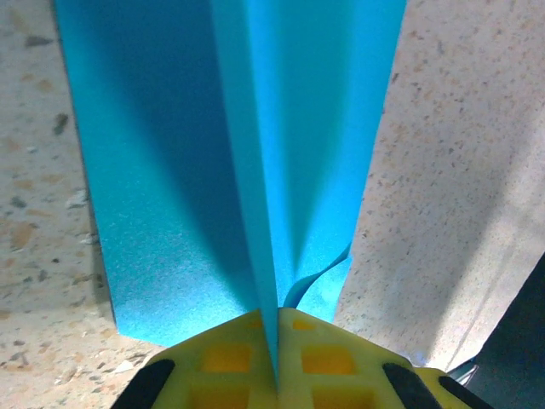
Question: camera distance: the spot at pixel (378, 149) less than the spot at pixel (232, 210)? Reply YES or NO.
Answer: NO

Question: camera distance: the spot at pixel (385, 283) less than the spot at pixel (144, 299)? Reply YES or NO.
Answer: NO

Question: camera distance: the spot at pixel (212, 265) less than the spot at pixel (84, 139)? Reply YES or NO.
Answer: NO

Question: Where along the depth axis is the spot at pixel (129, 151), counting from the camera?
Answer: 0.071 m

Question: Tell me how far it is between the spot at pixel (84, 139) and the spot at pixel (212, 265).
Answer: 0.049 m

